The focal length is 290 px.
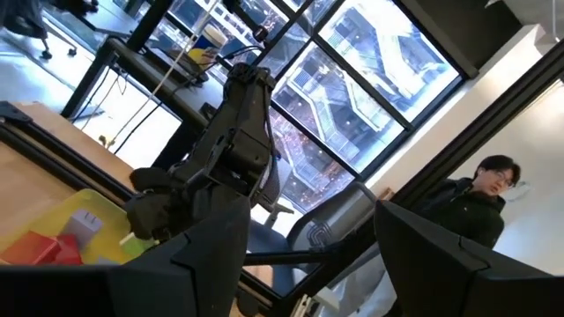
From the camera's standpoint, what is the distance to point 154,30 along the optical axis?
974mm

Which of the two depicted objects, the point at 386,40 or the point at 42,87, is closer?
the point at 42,87

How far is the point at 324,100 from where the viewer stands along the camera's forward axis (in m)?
3.332

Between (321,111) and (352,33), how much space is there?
90.8cm

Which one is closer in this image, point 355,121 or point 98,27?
point 98,27

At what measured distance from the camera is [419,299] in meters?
0.076

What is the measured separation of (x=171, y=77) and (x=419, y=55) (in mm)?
3031

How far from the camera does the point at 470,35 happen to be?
301.5 centimetres

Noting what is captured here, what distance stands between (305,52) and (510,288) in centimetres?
338.3

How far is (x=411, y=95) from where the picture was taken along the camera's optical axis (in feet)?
10.878

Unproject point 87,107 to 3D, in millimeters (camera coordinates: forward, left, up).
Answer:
(2213, 1543, 420)

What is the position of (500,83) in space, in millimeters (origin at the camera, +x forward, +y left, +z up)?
(2943, -2256, 817)

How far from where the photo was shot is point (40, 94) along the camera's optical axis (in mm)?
2025

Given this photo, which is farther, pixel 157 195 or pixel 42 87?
pixel 42 87

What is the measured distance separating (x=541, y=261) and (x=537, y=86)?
299.5cm

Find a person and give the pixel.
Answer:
(480, 198)

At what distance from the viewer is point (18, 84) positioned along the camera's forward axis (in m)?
1.952

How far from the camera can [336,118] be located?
3.389 meters
